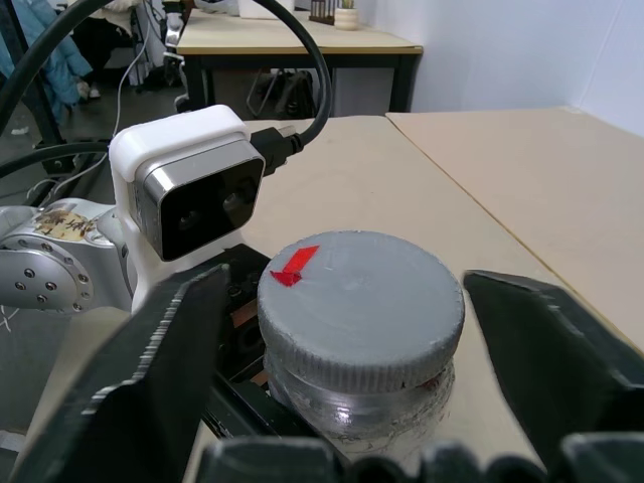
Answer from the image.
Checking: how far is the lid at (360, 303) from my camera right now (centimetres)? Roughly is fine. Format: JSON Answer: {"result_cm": 9}
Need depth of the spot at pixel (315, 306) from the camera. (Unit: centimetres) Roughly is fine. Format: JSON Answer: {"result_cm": 9}
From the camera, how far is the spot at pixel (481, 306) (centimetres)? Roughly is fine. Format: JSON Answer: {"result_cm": 9}
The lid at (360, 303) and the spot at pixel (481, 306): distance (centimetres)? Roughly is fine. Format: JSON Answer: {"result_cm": 3}
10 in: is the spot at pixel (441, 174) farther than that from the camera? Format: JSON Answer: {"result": true}
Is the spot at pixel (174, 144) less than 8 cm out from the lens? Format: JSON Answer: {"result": false}
